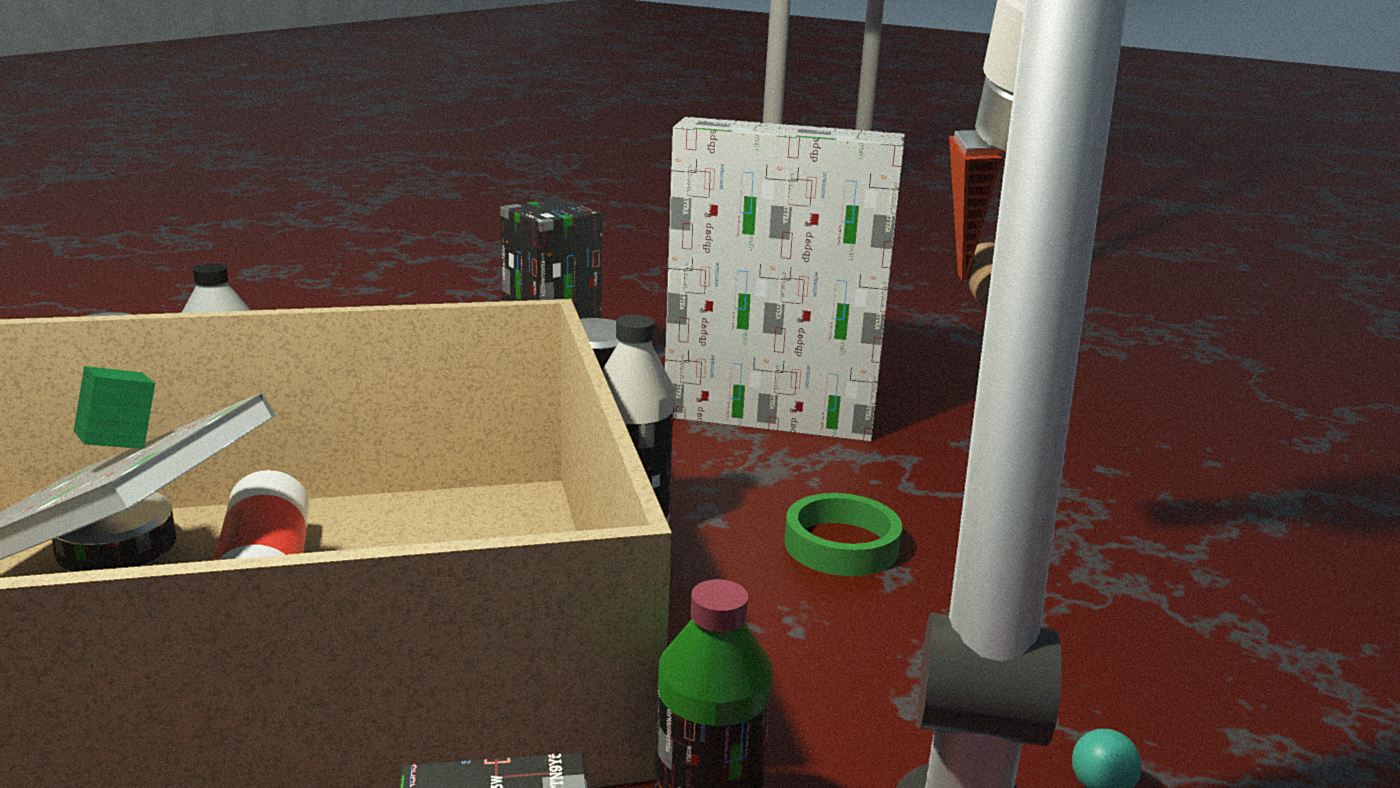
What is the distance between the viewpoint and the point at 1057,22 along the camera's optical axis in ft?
1.790

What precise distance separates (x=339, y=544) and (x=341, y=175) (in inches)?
51.69

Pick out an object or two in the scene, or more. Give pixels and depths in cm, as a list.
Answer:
- ball (1106,760): 69.6 cm
- block (114,407): 80.3 cm

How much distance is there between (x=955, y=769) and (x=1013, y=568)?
0.119 meters

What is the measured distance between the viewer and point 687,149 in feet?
3.578

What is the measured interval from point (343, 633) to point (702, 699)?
0.192 meters

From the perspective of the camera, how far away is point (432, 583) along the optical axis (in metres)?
0.625

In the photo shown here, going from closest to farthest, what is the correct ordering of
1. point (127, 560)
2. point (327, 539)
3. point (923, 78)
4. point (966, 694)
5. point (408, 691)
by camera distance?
1. point (966, 694)
2. point (408, 691)
3. point (127, 560)
4. point (327, 539)
5. point (923, 78)

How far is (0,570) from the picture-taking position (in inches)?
34.89

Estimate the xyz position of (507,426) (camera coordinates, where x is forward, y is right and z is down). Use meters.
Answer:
(1.024, -0.167, 0.028)

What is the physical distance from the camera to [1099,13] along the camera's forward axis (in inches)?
21.33

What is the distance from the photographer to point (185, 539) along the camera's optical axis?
0.938m

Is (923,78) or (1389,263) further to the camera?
(923,78)

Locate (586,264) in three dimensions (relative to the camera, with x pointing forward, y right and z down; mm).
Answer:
(1191, -114, -130)

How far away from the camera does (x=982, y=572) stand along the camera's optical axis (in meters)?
0.594

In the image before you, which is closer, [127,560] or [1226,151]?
[127,560]

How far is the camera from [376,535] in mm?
956

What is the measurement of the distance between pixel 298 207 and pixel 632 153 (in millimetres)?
728
